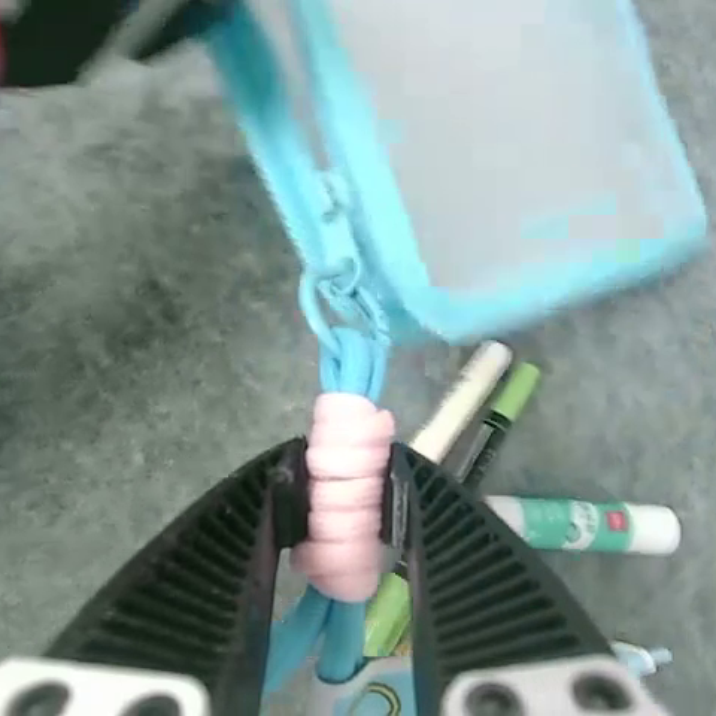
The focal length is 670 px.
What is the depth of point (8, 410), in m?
0.235
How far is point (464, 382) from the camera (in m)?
0.270
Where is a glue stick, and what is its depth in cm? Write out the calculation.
Location: (578, 525)
Opposite edges: (581, 550), (584, 502)
Apparent size = √((584 − 581)² + (550 − 502)²) = 48 px
True size ≈ 1.9 cm
Depth = focal length × true size / apparent size = 670 × 1.9 / 48 = 26.5 cm
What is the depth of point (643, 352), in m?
0.297
